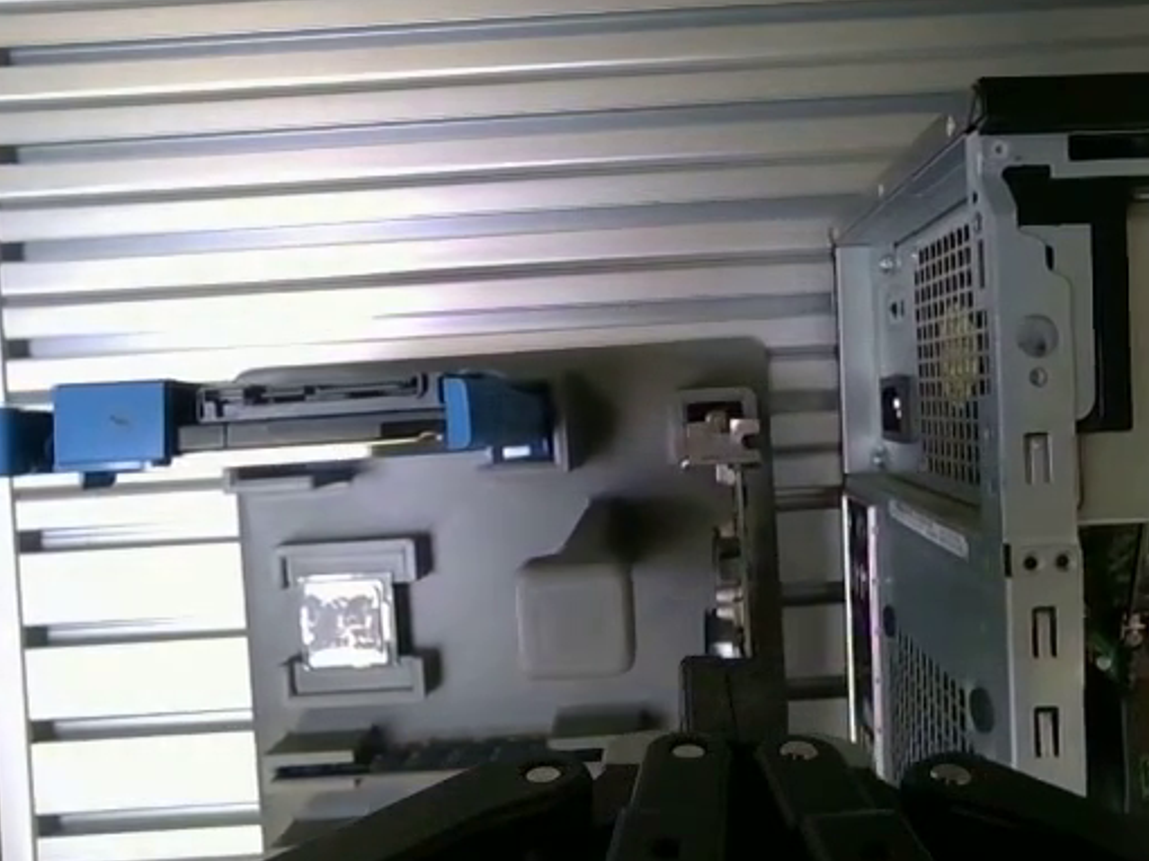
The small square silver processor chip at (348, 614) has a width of 3.6 centimetres.
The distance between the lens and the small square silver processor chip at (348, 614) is 34.6 centimetres.
